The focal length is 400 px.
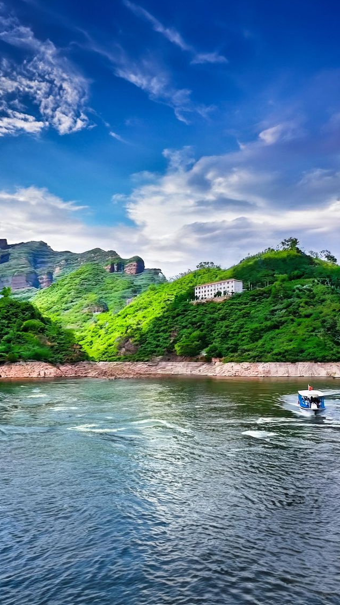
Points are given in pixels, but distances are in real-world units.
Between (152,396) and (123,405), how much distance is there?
1066 centimetres

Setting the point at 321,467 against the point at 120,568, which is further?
the point at 321,467

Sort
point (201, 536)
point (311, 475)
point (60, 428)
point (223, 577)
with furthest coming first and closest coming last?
point (60, 428) > point (311, 475) > point (201, 536) > point (223, 577)

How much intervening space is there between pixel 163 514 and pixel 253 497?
5947mm

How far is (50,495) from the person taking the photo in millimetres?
26204

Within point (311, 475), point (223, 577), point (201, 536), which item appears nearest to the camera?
point (223, 577)

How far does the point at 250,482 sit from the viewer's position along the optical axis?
28.3 m

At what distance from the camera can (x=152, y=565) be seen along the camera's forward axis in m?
18.2

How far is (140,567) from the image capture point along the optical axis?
59.3 ft

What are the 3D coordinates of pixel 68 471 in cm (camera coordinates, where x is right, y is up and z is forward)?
(-788, -1328, 3129)

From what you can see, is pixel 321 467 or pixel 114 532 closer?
pixel 114 532

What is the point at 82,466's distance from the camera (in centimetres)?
3259

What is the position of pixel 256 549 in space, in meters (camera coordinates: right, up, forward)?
(4.14, -11.89, 19.18)

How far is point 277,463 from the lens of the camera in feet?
107

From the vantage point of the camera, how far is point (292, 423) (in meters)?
48.4

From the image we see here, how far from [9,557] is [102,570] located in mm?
4718

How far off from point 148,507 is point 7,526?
26.4 ft

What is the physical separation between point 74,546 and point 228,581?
7791 mm

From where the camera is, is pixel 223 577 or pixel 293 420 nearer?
pixel 223 577

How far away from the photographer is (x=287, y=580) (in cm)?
1669

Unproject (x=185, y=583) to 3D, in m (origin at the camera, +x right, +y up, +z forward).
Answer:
(0.64, -11.82, 16.77)

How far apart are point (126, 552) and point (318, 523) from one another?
10.5m

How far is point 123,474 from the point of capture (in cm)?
3079
